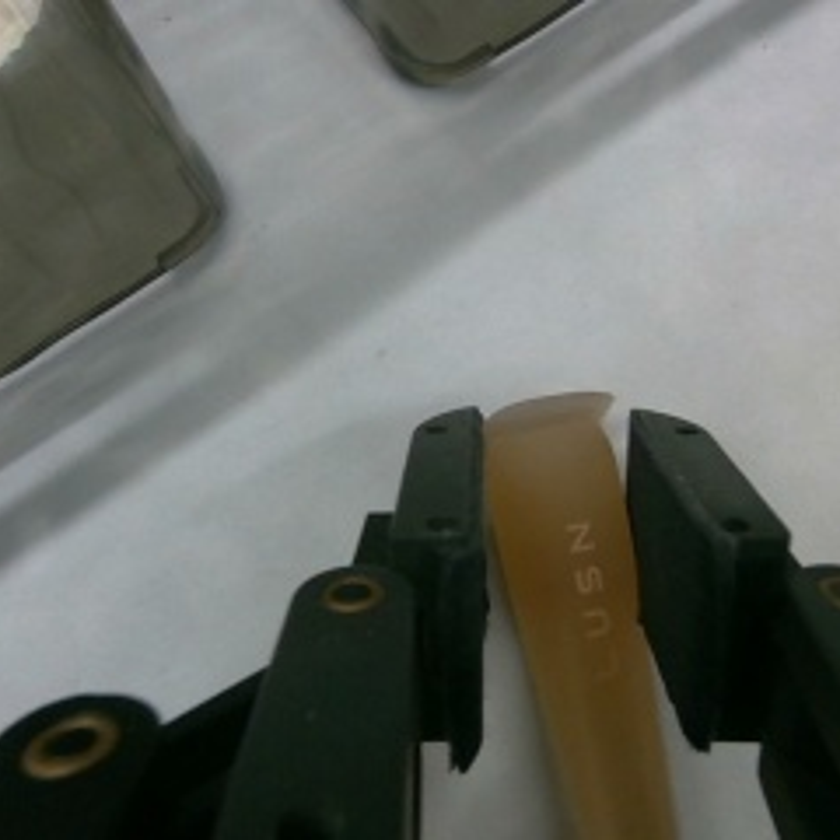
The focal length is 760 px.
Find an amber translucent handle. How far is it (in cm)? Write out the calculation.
Location: (561, 540)
Opposite edges: (519, 631), (636, 613)
Span in pixels = sqrt((636 - 519)^2 + (631 - 613)^2) = 118 px
True span: about 1.4 cm
Depth = focal length * true span / span in pixels = 760 * 1.4 / 118 = 9.0 cm
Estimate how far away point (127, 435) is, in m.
0.11
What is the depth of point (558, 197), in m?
0.12
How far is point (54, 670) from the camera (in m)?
0.10
